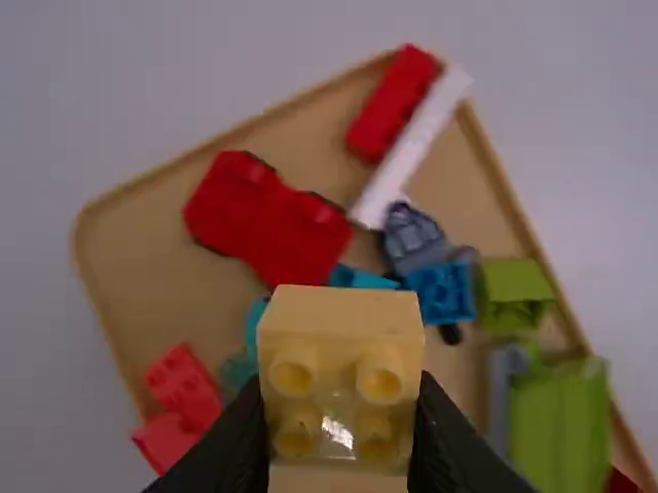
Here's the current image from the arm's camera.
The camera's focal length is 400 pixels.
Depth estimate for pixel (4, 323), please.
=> I'd say 28.2 centimeters.
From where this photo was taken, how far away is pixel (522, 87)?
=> The depth is 24.9 centimeters.
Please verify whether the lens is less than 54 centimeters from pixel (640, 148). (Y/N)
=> Y
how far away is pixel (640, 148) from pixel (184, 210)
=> It comes to 28.2 centimeters.
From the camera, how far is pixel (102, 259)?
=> 26.9 centimeters, roughly.
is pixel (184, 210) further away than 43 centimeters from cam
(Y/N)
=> N
